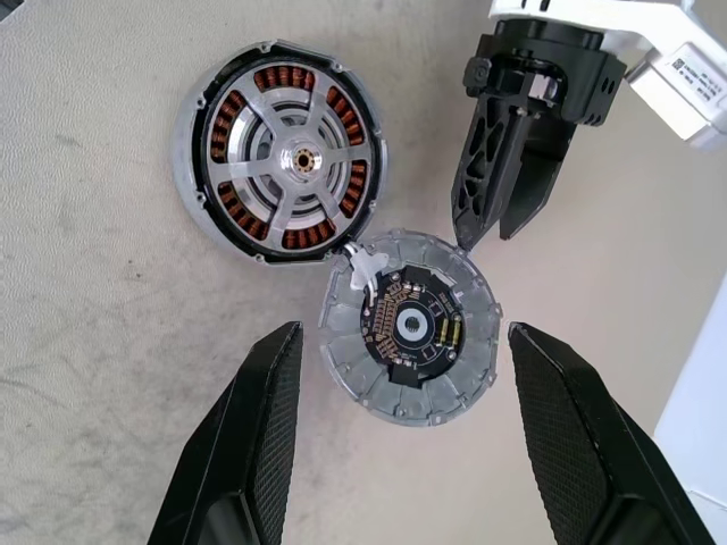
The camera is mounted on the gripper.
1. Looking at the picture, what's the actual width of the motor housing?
9.2 centimetres.
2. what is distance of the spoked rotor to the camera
18.5 centimetres.
